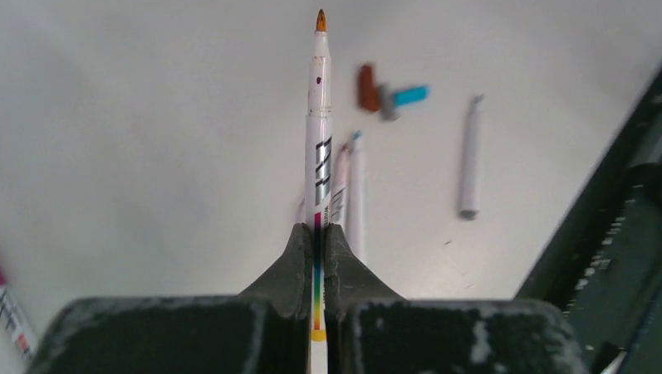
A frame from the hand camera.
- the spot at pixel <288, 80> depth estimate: 29cm
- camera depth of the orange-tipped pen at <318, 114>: 13cm
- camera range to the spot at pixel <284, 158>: 27cm
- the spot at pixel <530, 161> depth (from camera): 32cm
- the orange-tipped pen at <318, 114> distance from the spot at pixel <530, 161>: 26cm
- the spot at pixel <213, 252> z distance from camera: 25cm
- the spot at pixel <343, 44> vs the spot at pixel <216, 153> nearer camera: the spot at pixel <216, 153>
